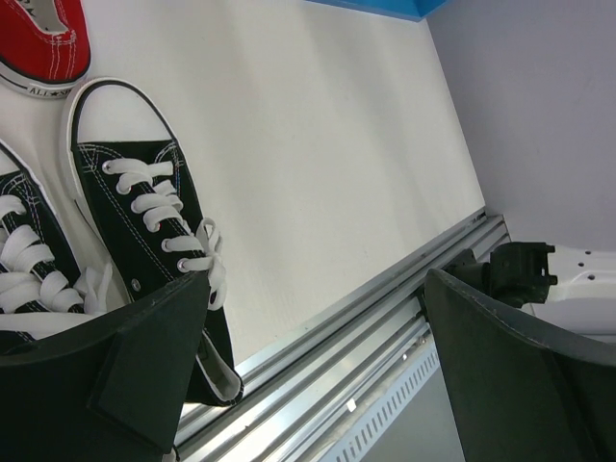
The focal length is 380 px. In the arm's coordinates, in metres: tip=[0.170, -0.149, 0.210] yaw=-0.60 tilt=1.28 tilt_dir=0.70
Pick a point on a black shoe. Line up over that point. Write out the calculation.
Black shoe: at (129, 182)
Where the gripper would land: (146, 312)
Offset right in the image ≈ -0.040 m
Offset up in the image ≈ 0.079 m
Image right, in the arm's axes = (cos(yaw), sin(yaw)) = (cos(-0.60), sin(-0.60)) = (0.825, -0.565)
Image up, in the arm's axes = (-sin(yaw), cos(yaw)) = (0.565, 0.825)
Move = offset right × image right + offset up × image up = -0.040 × (0.825, -0.565) + 0.079 × (0.565, 0.825) = (0.012, 0.088) m
New position = tip + move = (0.170, -0.149) + (0.012, 0.088) = (0.182, -0.061) m
Length of the move = √(0.012² + 0.088²) = 0.089 m
Lined up already (within 0.02 m)? 0.089 ≥ 0.02, so no
